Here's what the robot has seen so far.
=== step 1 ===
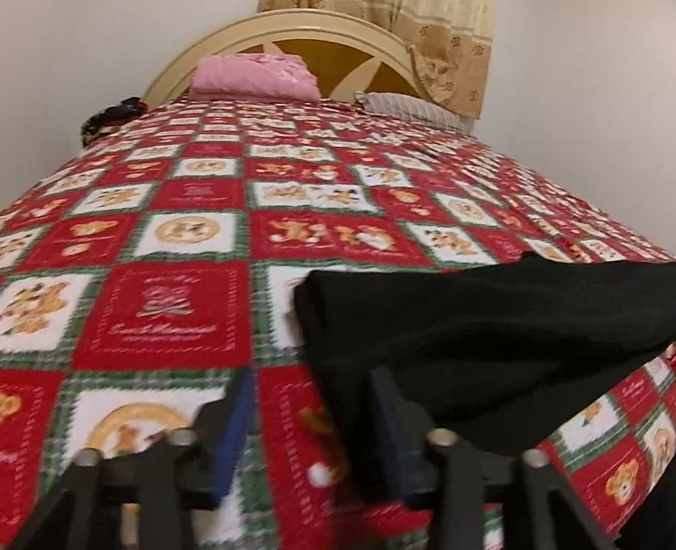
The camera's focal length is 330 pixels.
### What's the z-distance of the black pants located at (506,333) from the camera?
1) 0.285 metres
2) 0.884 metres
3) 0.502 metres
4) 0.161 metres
4

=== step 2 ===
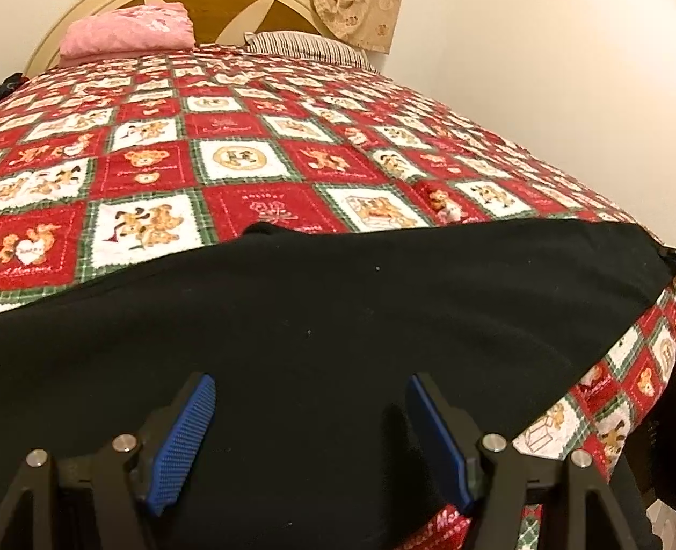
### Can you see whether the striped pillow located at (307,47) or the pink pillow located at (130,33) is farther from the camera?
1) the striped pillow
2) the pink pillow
1

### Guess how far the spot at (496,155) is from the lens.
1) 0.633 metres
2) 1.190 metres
1

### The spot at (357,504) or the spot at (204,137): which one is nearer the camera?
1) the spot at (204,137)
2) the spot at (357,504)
2

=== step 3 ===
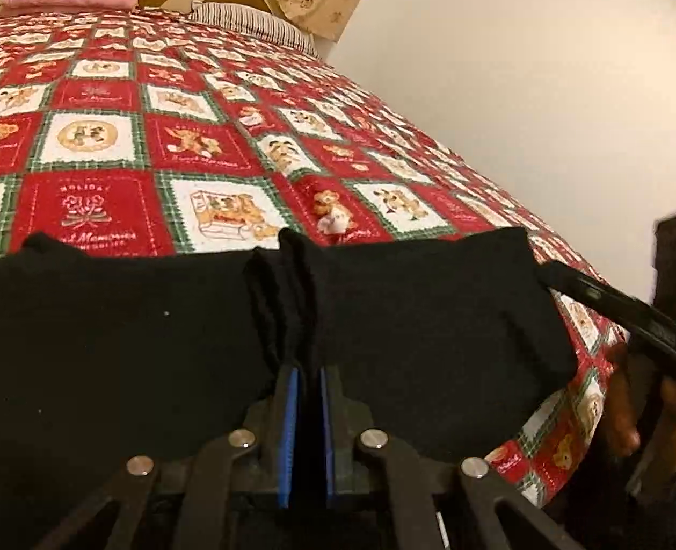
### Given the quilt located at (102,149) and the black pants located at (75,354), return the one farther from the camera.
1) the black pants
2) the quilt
2

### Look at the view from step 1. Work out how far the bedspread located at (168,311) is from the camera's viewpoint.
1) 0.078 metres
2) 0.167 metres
2

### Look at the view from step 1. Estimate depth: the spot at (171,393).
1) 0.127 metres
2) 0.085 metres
1

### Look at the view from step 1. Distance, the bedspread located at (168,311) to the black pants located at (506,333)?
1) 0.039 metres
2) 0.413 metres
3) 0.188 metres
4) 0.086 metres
3

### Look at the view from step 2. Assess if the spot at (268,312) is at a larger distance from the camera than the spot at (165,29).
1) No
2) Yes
1

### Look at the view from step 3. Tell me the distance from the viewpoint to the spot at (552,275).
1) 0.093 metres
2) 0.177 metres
2

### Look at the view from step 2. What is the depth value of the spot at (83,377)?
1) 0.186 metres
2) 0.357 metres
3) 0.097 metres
3

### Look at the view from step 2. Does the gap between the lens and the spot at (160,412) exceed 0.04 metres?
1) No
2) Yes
2

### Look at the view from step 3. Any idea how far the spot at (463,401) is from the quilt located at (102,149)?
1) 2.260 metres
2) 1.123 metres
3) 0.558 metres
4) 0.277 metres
4

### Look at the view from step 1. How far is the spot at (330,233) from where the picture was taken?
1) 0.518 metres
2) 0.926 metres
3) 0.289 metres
3

